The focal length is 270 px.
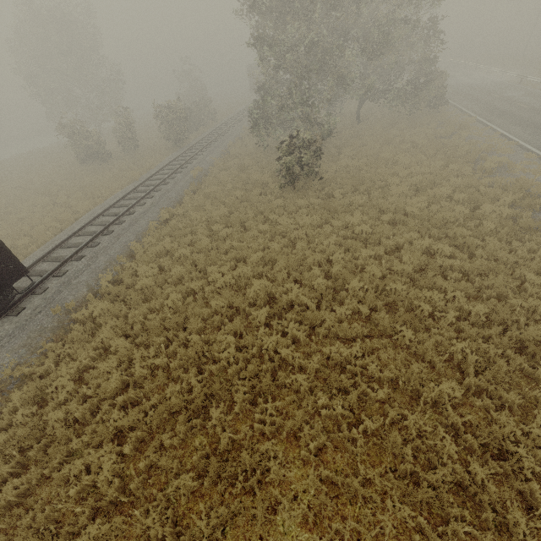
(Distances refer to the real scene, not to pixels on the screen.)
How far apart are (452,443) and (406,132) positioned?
2103cm

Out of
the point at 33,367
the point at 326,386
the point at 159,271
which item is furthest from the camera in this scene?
the point at 159,271

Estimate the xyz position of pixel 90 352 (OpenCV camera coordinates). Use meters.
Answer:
(-5.34, 2.42, 8.04)

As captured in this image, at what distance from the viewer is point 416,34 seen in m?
19.8

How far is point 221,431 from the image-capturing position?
594 cm

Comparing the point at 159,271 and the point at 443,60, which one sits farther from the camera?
the point at 443,60

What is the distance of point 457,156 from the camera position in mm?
15867

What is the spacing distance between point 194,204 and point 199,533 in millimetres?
14266

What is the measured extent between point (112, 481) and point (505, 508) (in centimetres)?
717

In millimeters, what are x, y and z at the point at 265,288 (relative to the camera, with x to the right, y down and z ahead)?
(-187, 617, 9188)

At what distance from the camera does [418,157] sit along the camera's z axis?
16.7 m

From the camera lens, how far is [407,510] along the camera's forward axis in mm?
4426

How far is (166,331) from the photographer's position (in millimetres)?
8281

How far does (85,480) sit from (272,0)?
2277 cm

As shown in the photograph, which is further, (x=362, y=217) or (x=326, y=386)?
(x=362, y=217)

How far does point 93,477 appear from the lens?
5531mm

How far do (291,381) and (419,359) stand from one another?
315cm

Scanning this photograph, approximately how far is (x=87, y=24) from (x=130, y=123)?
17648 millimetres

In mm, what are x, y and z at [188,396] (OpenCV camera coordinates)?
(-2107, 3209, 6914)

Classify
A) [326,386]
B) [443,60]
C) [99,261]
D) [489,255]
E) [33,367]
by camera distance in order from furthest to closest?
[443,60] → [99,261] → [489,255] → [33,367] → [326,386]

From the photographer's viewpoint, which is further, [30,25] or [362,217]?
[30,25]

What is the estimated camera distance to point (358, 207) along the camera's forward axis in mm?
12750

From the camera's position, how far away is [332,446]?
5.52m
